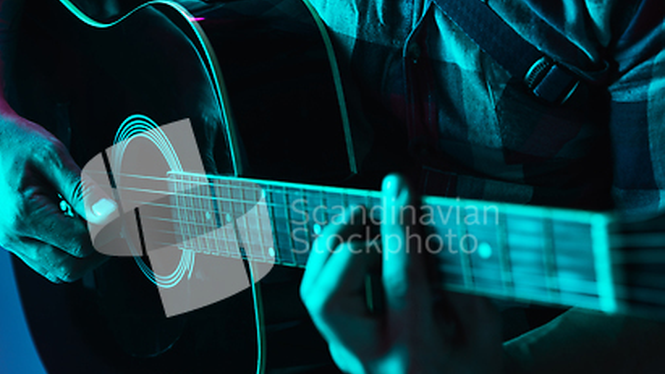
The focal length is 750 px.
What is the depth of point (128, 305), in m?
0.749
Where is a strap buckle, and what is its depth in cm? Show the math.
Position in the image: (550, 81)
Edge pixels: (528, 70), (573, 91)
Size in the image = sqrt((573 - 528)^2 + (91 - 70)^2) = 50 px
Real size: about 3.5 cm
Distance = focal length * real size / size in the image = 750 * 3.5 / 50 = 52.5 cm
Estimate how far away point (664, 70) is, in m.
0.493
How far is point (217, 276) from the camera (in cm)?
61.3
